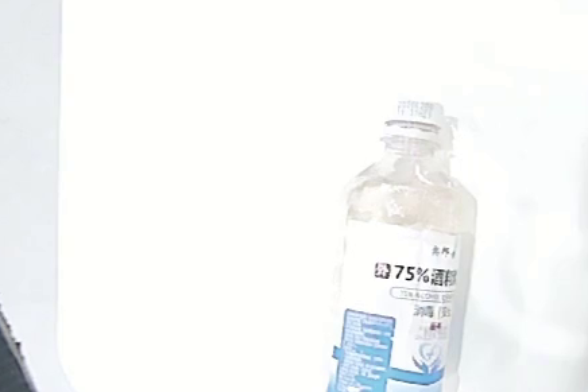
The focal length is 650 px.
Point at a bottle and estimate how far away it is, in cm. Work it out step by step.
Pixel: (401, 303)
Endpoints: (337, 269), (468, 289)
Size in pixels = √((468 − 337)² + (289 − 269)²) = 133 px
Real size ≈ 6.9 cm
Depth = focal length × real size ÷ size in pixels = 650 × 6.9 ÷ 133 = 33.7 cm
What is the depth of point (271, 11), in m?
0.38
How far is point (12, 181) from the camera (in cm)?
113.7
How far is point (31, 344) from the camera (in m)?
1.15
